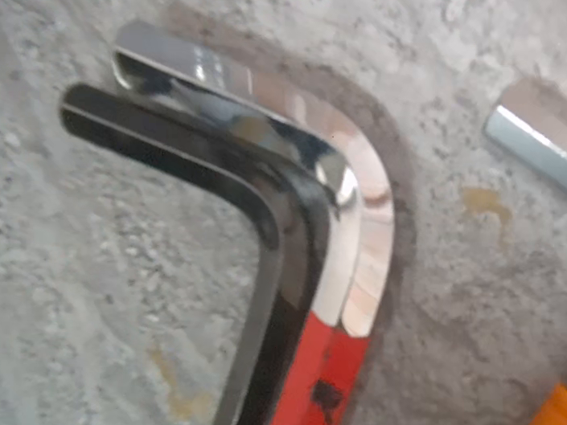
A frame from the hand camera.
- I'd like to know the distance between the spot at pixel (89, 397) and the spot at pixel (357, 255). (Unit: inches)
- 2.2 in
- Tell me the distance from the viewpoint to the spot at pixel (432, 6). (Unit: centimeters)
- 8.8 cm
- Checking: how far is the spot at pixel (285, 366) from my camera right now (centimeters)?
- 9.1 cm
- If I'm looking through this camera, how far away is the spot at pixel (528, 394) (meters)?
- 0.082 m
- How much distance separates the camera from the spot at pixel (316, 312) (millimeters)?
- 87 mm
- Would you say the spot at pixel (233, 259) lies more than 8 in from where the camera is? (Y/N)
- N
